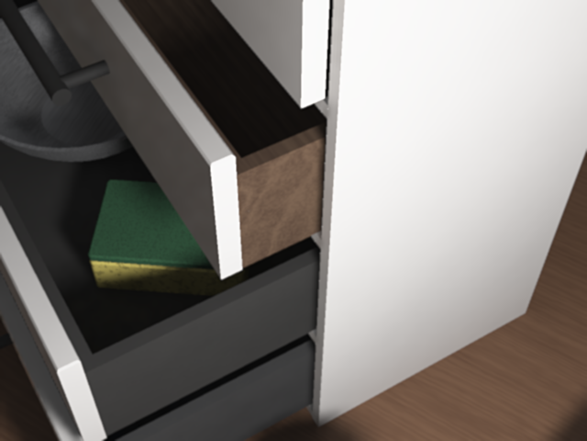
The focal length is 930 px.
| larger camera distance the point at (120, 397) or the point at (339, 31) | The point at (120, 397) |
| dist the sponge at (150, 245) to the point at (69, 334) | 95 millimetres |
| the point at (76, 244) depth value | 606 millimetres |
| the point at (339, 31) / the point at (254, 269) distance | 251 millimetres |
| the point at (102, 327) distance from viewpoint | 568 millimetres |
| deeper of the point at (69, 334) and the point at (254, 269) | The point at (254, 269) |
| the point at (171, 228) to the point at (76, 244) straight line | 76 millimetres |
